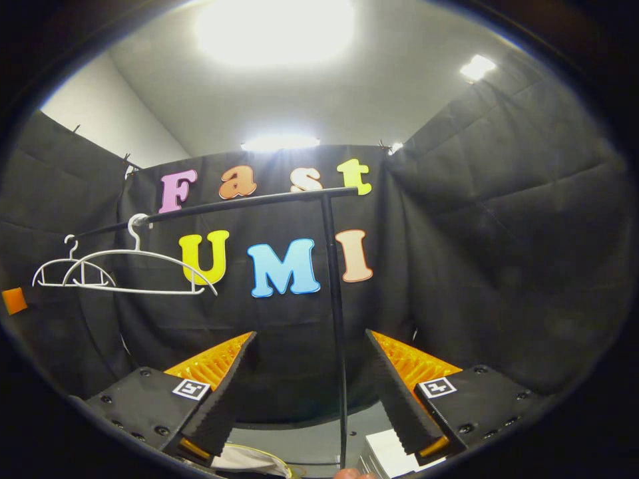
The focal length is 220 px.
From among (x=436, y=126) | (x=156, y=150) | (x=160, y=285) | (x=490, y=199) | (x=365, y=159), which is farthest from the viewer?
(x=156, y=150)

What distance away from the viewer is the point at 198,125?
2.057 m

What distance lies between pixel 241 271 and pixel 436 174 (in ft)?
3.325

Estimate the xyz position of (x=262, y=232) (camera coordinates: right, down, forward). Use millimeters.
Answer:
(-285, -40, 1040)

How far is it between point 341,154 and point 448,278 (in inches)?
39.26

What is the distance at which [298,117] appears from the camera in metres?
2.260

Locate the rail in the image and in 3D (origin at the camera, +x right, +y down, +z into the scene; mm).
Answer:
[236, 203], at (-142, -72, 343)

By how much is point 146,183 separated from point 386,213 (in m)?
1.526

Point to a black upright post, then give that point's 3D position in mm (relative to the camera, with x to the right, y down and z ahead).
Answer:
(336, 319), at (28, 145, 317)

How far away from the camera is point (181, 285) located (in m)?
0.871

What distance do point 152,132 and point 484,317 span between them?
3403mm

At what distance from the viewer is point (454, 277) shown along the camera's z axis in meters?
0.684

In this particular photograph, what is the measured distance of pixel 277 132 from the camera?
8.228 ft

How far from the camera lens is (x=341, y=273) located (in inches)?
39.09

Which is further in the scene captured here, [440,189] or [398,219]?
[398,219]

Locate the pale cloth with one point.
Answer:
(243,460)

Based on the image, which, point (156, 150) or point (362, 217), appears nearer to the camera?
point (362, 217)

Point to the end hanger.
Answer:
[58, 273]

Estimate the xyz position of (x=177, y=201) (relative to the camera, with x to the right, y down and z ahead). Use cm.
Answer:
(-84.6, -26.6, 105.0)

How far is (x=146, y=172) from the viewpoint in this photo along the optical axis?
1.044m

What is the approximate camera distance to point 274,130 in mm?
2471
